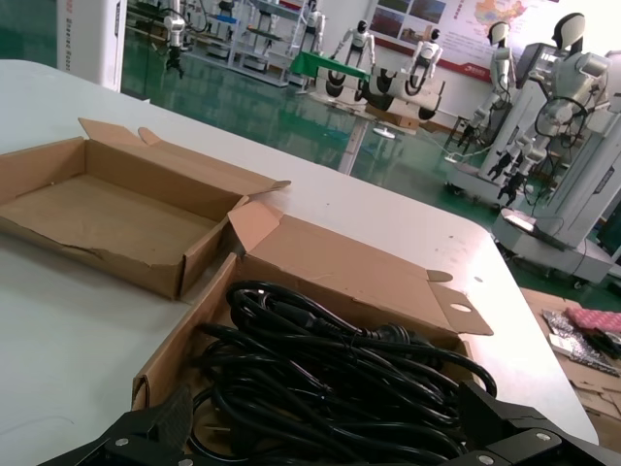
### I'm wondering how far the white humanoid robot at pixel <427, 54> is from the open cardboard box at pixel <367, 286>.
4394 mm

